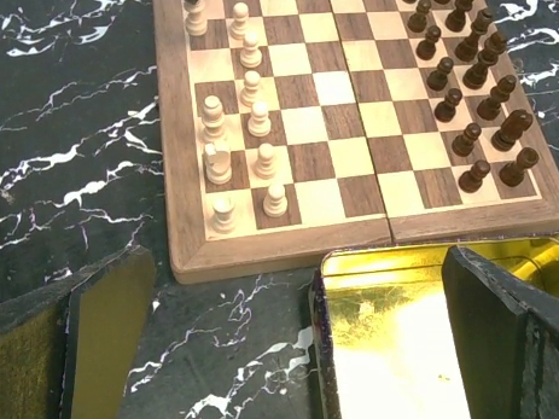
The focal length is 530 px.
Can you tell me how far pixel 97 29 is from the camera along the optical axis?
0.44 metres

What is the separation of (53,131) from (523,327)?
0.38 m

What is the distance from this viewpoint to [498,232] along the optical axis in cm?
35.9

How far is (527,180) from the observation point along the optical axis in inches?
14.65

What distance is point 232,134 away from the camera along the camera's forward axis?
374mm

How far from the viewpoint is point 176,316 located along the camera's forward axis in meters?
0.34

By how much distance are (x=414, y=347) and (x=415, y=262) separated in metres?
0.06

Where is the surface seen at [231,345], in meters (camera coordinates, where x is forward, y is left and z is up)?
(0.337, 0.030, -0.086)

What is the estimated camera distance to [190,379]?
12.89 inches

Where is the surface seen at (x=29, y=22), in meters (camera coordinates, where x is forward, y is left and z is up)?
(0.435, 0.201, 0.152)

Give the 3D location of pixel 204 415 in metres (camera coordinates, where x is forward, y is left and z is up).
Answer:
(0.319, 0.044, -0.123)

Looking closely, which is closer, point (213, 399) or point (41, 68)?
point (213, 399)

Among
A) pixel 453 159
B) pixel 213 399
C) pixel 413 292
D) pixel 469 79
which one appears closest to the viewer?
pixel 213 399

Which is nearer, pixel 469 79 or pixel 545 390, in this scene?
pixel 545 390

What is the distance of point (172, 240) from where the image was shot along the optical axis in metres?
0.34

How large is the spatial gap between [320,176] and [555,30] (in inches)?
11.85

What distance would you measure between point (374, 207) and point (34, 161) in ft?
0.80

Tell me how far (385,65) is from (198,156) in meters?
0.17

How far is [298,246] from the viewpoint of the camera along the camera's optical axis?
13.38 inches

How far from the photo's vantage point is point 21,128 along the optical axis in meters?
0.39

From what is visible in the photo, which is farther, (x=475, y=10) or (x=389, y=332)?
(x=475, y=10)

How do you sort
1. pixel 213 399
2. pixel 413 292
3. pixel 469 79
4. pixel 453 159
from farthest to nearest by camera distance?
pixel 469 79 → pixel 453 159 → pixel 413 292 → pixel 213 399

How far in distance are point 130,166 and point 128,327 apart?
268mm
